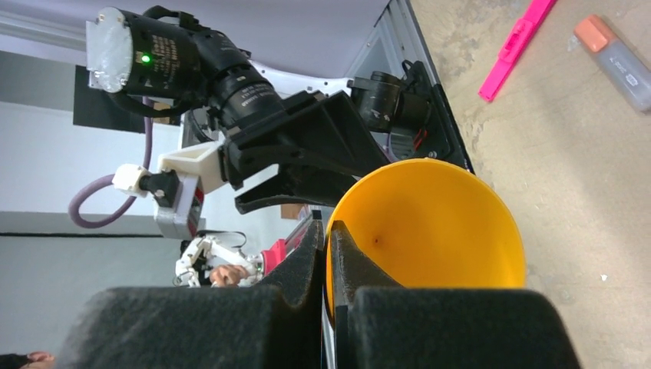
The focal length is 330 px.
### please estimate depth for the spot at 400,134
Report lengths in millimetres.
605 millimetres.

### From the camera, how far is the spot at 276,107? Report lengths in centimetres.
24.9 centimetres.

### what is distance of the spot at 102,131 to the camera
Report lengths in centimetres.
254.9 centimetres.

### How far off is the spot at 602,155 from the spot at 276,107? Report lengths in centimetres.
32.9 centimetres.

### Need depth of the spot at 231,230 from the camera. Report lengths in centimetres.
262.5 centimetres.

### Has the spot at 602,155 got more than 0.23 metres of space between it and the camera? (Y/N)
Y.

